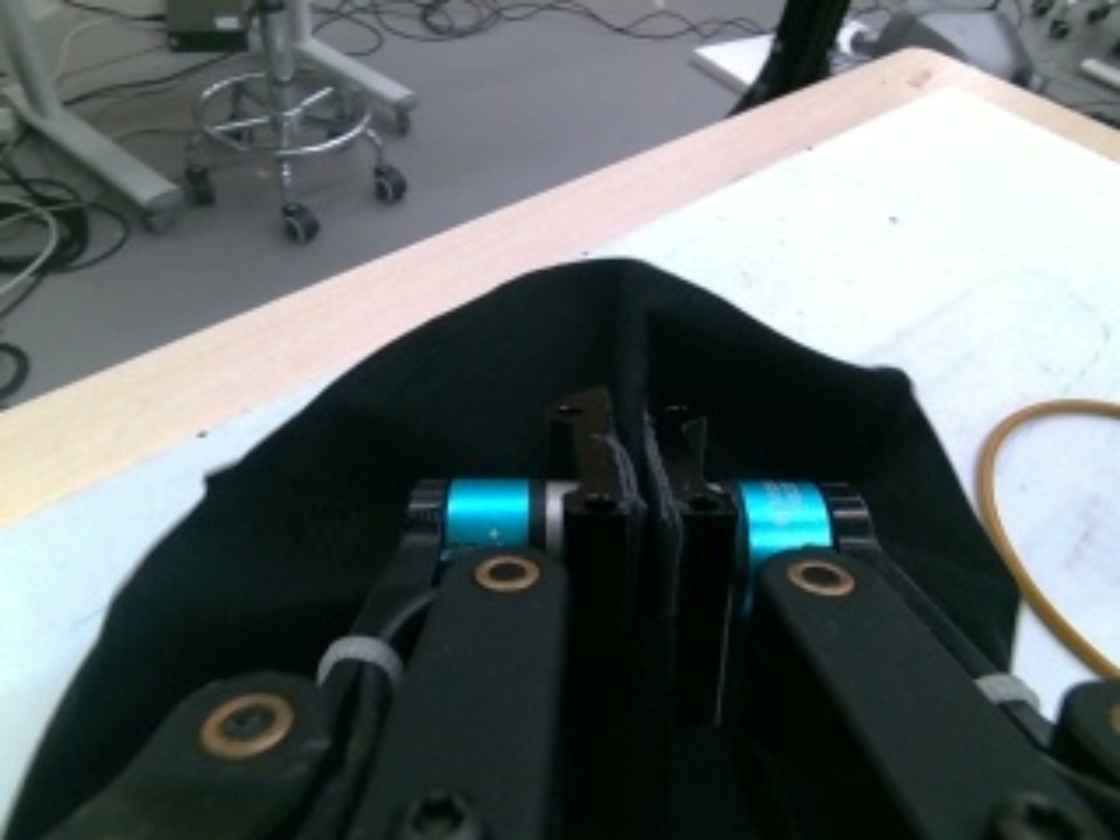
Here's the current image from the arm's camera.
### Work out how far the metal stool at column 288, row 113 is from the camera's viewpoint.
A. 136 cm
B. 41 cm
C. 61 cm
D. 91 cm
A

